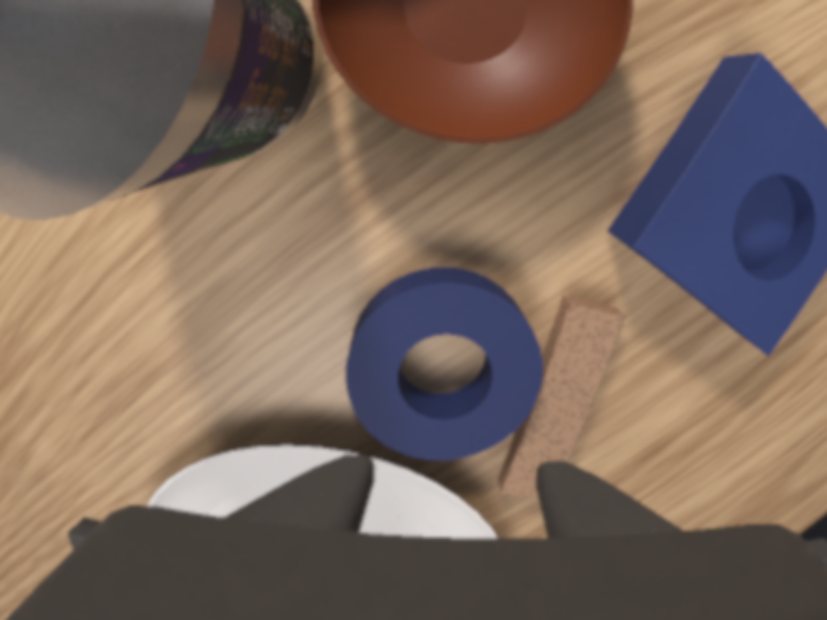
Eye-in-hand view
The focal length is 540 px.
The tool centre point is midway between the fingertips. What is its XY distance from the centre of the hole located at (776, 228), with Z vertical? About 5in.
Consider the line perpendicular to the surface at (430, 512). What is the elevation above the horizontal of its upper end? About 69 deg.
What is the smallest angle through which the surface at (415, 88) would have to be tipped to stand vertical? About 48 deg.
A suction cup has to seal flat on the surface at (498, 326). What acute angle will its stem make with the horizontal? About 90 deg.
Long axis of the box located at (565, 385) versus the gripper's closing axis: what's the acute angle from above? About 77 deg.
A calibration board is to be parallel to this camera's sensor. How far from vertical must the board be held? About 70 deg.
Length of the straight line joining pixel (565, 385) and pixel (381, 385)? About 3in.
